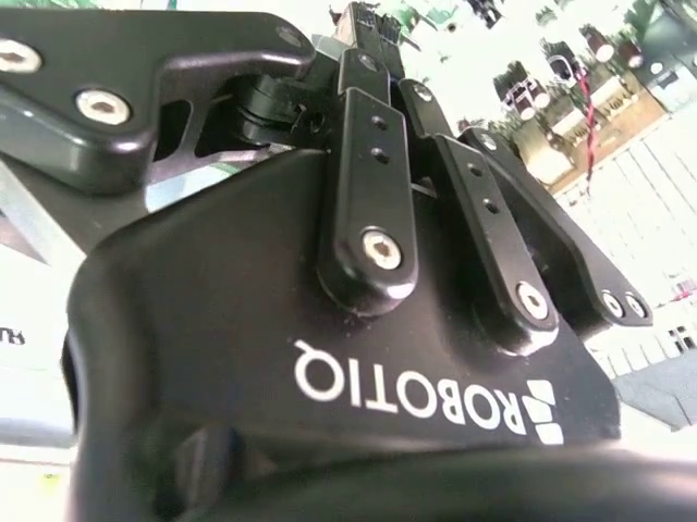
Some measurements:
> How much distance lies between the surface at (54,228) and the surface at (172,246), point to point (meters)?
0.023 meters or so.
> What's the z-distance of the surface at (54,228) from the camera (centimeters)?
Roughly 7.2 centimeters from the viewpoint.
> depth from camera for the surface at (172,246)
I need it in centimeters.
It's 6.6 centimeters away.
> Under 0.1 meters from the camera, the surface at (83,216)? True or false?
True
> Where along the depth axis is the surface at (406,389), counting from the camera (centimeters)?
Around 6.8 centimeters.
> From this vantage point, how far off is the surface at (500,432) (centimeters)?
About 7.1 centimeters.
